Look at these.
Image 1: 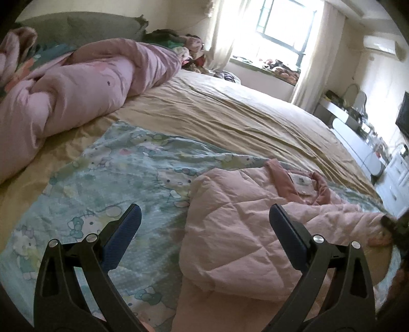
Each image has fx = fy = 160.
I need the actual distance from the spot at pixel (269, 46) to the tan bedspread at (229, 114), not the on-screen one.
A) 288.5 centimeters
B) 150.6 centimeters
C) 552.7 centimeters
A
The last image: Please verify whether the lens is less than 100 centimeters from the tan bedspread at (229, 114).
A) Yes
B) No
A
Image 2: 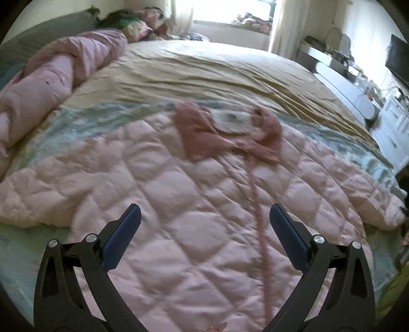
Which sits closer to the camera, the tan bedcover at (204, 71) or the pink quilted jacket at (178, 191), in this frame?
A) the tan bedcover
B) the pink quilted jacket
B
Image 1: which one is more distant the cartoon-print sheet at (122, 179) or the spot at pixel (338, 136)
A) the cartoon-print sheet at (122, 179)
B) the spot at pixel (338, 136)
B
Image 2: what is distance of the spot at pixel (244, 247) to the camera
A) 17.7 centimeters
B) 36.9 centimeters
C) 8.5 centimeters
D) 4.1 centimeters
A
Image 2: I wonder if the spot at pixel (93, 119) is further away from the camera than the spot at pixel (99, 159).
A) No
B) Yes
B
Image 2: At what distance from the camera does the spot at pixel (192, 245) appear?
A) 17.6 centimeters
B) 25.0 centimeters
A
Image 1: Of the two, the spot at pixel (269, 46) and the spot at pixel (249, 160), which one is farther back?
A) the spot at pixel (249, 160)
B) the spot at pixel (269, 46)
B
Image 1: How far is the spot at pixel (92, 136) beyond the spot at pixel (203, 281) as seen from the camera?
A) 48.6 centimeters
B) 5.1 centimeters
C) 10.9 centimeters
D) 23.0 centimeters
D
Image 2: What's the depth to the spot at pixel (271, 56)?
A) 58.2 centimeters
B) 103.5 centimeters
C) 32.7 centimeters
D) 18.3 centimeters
B
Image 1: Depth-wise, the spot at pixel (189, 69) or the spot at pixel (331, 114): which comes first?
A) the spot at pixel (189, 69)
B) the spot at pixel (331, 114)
A
